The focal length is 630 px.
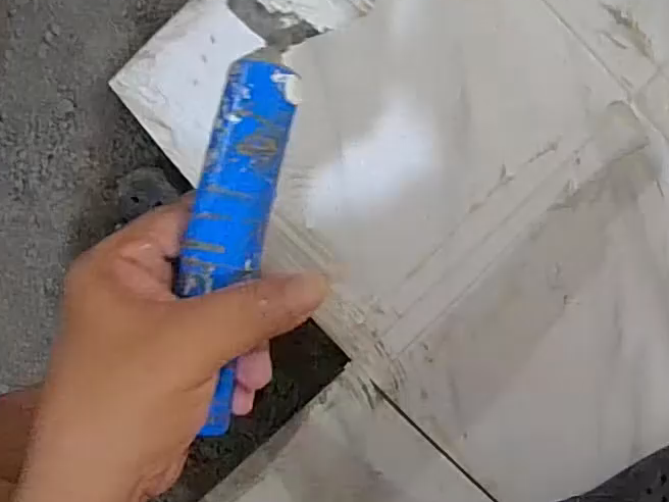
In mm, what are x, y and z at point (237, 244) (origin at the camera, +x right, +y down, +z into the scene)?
(-37, -2, 239)

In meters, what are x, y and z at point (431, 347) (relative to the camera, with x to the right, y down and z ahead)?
(0.097, 0.099, 0.631)

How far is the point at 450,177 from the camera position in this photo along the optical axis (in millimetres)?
619

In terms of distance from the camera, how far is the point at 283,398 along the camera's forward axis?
2.169 ft

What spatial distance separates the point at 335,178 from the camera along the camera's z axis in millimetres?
630

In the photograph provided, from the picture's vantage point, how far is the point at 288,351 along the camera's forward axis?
0.656m

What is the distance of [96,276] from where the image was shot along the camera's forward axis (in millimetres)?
221

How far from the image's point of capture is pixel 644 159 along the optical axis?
59.3 cm

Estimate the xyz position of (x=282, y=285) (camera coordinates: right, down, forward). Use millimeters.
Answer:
(-20, 13, 239)

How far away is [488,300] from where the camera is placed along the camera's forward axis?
622mm

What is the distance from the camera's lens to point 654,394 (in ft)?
2.011

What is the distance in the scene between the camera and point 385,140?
0.622 m

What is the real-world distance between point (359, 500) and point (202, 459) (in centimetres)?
18.5
